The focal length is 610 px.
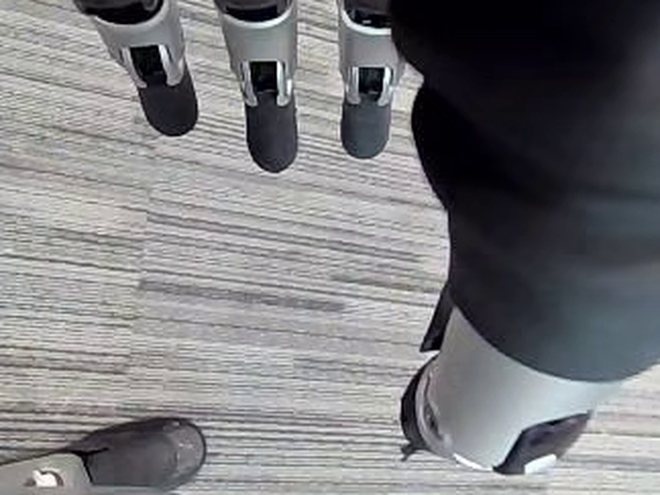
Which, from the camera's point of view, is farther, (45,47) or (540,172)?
(45,47)

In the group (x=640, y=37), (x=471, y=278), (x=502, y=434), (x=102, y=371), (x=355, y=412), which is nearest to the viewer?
(x=640, y=37)

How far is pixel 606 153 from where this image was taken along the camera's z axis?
5.4cm

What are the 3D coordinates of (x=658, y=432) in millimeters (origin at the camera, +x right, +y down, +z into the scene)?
(378, 212, 696)

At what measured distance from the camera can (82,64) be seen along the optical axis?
546 millimetres

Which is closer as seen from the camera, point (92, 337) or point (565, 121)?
point (565, 121)

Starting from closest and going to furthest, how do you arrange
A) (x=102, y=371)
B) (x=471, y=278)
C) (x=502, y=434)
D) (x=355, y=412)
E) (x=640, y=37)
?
1. (x=640, y=37)
2. (x=471, y=278)
3. (x=502, y=434)
4. (x=102, y=371)
5. (x=355, y=412)

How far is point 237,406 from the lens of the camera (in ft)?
1.76

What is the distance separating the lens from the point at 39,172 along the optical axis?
51.6 cm

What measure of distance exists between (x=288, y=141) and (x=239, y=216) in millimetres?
382

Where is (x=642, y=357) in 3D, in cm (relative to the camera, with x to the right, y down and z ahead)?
(4.6, 1.6, 8.8)

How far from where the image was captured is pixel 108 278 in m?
0.52

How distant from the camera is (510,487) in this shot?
2.020 feet

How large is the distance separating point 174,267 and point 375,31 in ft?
1.43

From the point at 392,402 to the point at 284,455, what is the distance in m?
0.12

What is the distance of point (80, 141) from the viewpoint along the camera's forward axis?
1.746ft

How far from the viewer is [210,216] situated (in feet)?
1.84

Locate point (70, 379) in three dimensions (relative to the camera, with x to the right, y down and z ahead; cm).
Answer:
(-20.5, 10.5, 49.3)

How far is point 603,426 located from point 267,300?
1.322 ft

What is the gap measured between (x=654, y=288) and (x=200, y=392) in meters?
0.49

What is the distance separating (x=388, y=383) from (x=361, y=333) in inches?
2.17

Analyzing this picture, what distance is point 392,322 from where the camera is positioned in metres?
0.60

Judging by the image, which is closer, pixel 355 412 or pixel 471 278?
pixel 471 278
